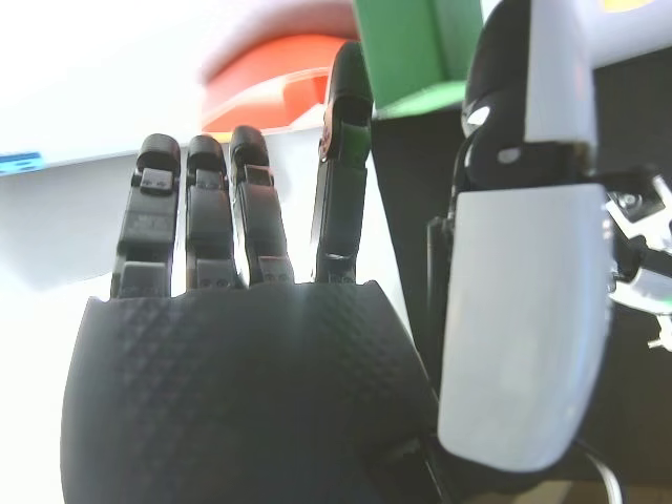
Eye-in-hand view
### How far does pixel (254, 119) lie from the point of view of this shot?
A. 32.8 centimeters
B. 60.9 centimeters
A.

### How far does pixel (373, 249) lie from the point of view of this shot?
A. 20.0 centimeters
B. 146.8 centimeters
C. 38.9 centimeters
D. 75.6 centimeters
D.

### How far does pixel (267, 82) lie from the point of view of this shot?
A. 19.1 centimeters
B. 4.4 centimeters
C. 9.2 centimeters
A.

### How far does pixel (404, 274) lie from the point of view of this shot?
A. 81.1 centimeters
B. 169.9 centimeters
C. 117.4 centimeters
A.

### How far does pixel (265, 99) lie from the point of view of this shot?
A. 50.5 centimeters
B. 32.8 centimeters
B.

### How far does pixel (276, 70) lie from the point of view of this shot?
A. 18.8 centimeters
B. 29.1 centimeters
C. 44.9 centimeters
A.

